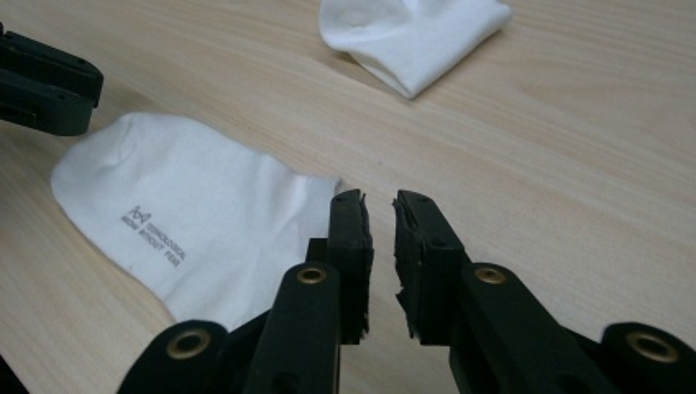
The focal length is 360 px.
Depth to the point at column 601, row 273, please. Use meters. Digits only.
0.137
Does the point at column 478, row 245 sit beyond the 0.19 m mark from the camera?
nope
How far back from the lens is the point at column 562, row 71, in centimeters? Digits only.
19.1
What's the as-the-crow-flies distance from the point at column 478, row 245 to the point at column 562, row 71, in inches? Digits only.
4.5
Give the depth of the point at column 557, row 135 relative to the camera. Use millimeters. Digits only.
171
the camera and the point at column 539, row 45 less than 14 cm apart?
nope
